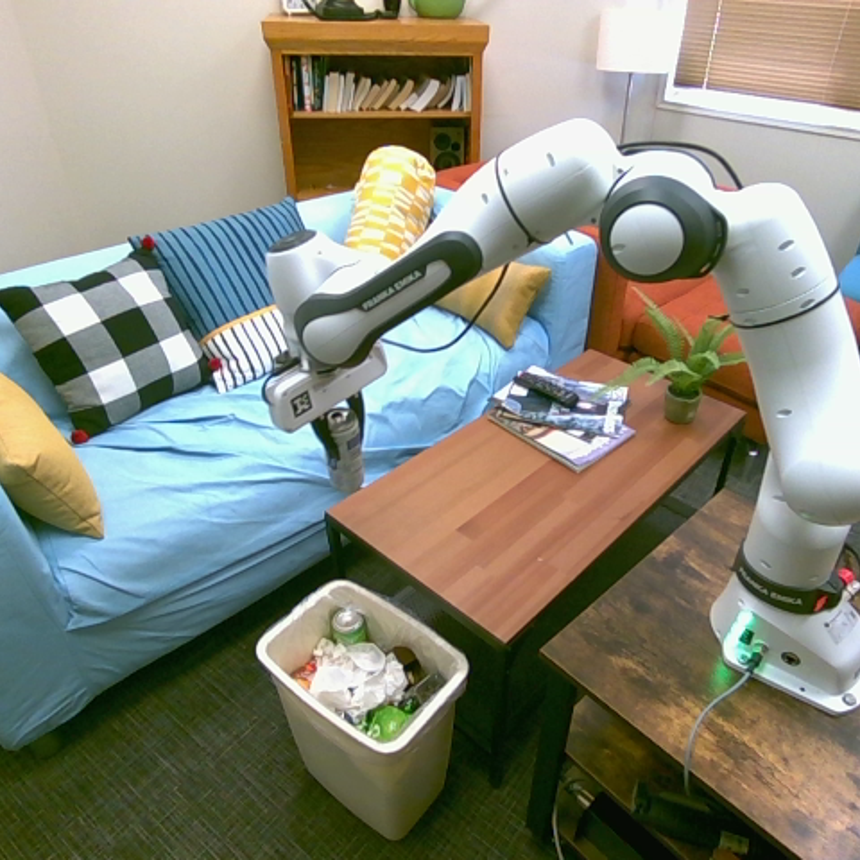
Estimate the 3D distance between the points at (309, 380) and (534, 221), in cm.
41.7
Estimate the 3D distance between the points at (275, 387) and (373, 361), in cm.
16.7
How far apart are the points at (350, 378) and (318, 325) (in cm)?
22.6
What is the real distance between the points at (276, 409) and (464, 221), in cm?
39.9
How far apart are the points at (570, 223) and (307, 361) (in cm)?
42.2
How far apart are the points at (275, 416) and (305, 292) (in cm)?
19.2
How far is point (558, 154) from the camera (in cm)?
73.1
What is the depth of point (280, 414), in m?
1.007
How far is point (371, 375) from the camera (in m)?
1.102
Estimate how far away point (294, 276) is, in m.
0.922
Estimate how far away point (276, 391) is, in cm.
99.3
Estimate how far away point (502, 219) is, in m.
0.781
